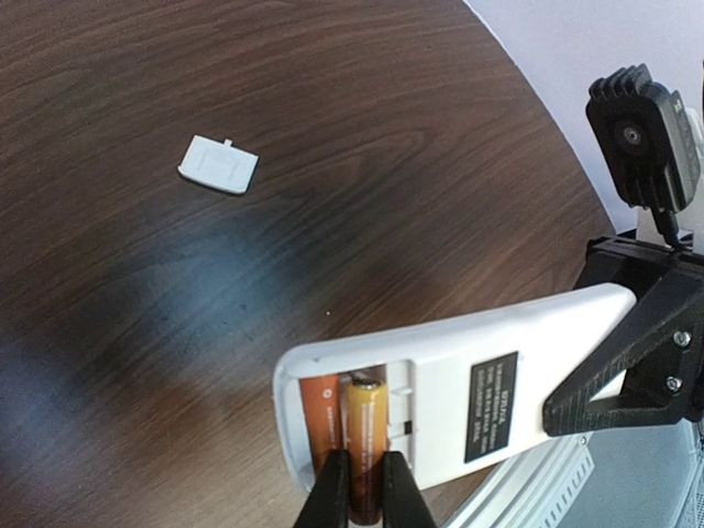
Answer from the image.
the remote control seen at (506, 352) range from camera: 9.7 centimetres.
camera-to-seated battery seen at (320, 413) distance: 8.7 centimetres.
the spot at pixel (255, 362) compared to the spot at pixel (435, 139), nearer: The spot at pixel (255, 362).
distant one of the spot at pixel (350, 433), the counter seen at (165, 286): The counter seen at (165, 286).
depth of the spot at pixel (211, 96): 24.4 centimetres.
